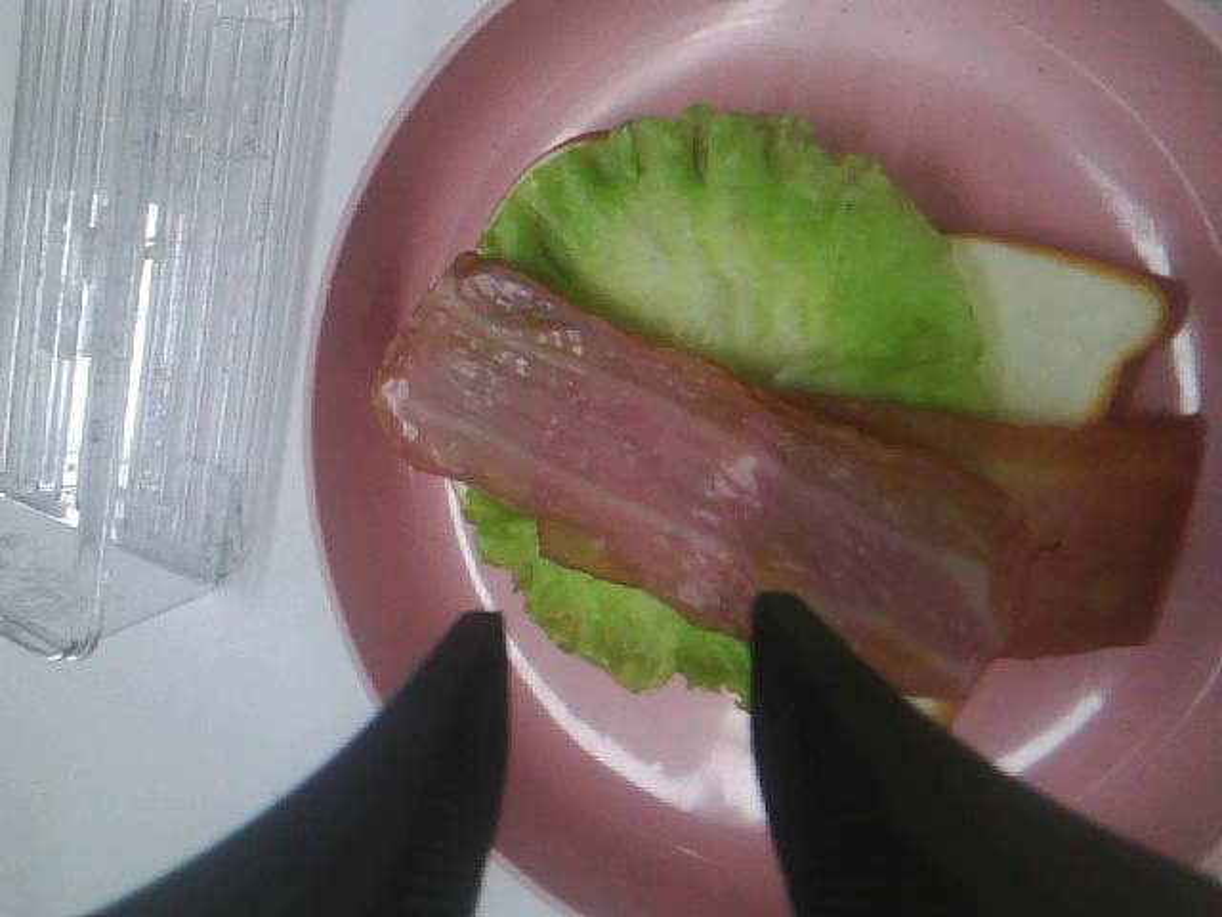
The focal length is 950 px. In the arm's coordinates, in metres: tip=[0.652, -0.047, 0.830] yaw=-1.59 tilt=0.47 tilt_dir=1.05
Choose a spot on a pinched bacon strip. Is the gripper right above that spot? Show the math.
Pinched bacon strip: at (722, 491)
Where the gripper would land: (739, 547)
Offset right in the image: about -0.003 m
Offset up in the image: about 0.010 m
Image right, in the arm's axes = (cos(yaw), sin(yaw)) = (cos(-1.59), sin(-1.59)) = (-0.019, -1.000)
Image up, in the arm's axes = (-sin(yaw), cos(yaw)) = (1.000, -0.019)
Move = offset right * image right + offset up * image up = -0.003 * (-0.019, -1.000) + 0.010 * (1.000, -0.019) = (0.010, 0.003) m
Target = tip + move = (0.652, -0.047) + (0.010, 0.003) = (0.662, -0.044) m
Distance to move = sqrt(0.010^2 + 0.003^2) = 0.010 m
Lined up (within 0.02 m)? 0.010 < 0.02, so yes
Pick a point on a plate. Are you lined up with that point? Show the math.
Plate: at (1051, 123)
Where the gripper would land: (739, 547)
Offset right in the image: about 0.049 m
Offset up in the image: about 0.077 m
Image right, in the arm's axes = (cos(yaw), sin(yaw)) = (cos(-1.59), sin(-1.59)) = (-0.019, -1.000)
Image up, in the arm's axes = (-sin(yaw), cos(yaw)) = (1.000, -0.019)
Move = offset right * image right + offset up * image up = 0.049 * (-0.019, -1.000) + 0.077 * (1.000, -0.019) = (0.076, -0.050) m
Target = tip + move = (0.652, -0.047) + (0.076, -0.050) = (0.728, -0.097) m
Distance to move = sqrt(0.076^2 + (-0.050)^2) = 0.091 m
Lined up (within 0.02 m)? 0.091 >= 0.02, so no
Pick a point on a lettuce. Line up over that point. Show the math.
Lettuce: at (711, 230)
Where the gripper would land: (739, 547)
Offset right in the image: about -0.010 m
Offset up in the image: about 0.059 m
Image right, in the arm's axes = (cos(yaw), sin(yaw)) = (cos(-1.59), sin(-1.59)) = (-0.019, -1.000)
Image up, in the arm's axes = (-sin(yaw), cos(yaw)) = (1.000, -0.019)
Move = offset right * image right + offset up * image up = -0.010 * (-0.019, -1.000) + 0.059 * (1.000, -0.019) = (0.059, 0.009) m
Target = tip + move = (0.652, -0.047) + (0.059, 0.009) = (0.711, -0.038) m
Distance to move = sqrt(0.059^2 + 0.009^2) = 0.060 m
Lined up to begin with (within 0.02 m)? 0.060 >= 0.02, so no
